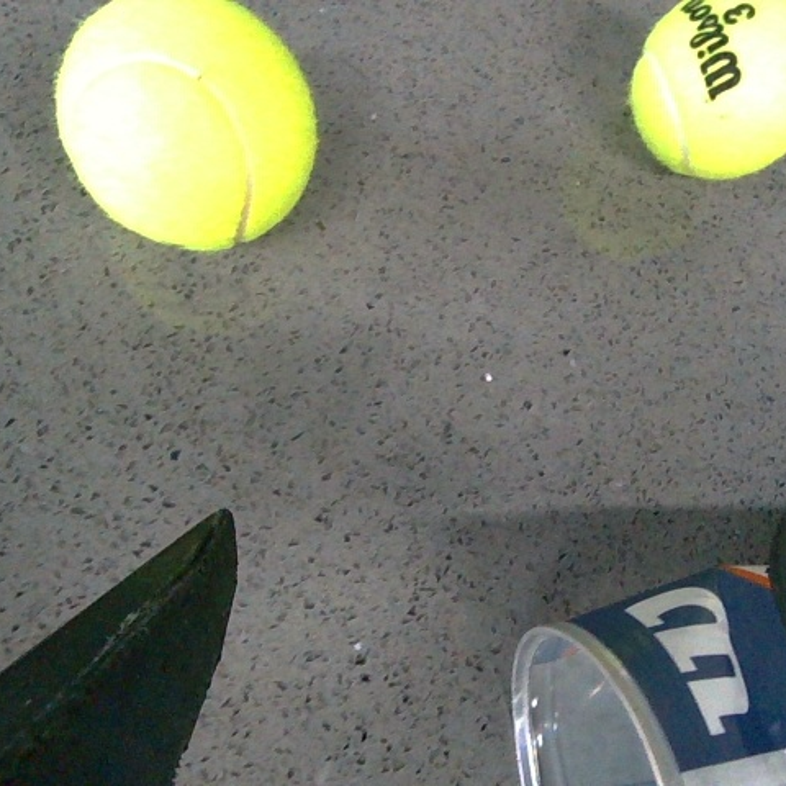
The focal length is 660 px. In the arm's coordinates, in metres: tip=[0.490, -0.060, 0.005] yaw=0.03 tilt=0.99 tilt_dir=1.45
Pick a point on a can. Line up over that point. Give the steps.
Can: pixel (673, 686)
Where the gripper would land: (387, 619)
Offset right in the picture ≈ 0.053 m
Offset up in the picture ≈ -0.019 m
Picture right, in the arm's axes = (cos(yaw), sin(yaw)) = (cos(0.03), sin(0.03)) = (1.000, 0.030)
Picture up, in the arm's axes = (-sin(yaw), cos(yaw)) = (-0.030, 1.000)
Move = offset right × picture right + offset up × picture up = 0.053 × (1.000, 0.030) + (-0.019) × (-0.030, 1.000) = (0.054, -0.017) m
New position = tip + move = (0.490, -0.060) + (0.054, -0.017) = (0.544, -0.077) m
Length of the move = √(0.054² + (-0.017)²) = 0.057 m
Already lined up (within 0.02 m)? 0.057 ≥ 0.02, so no
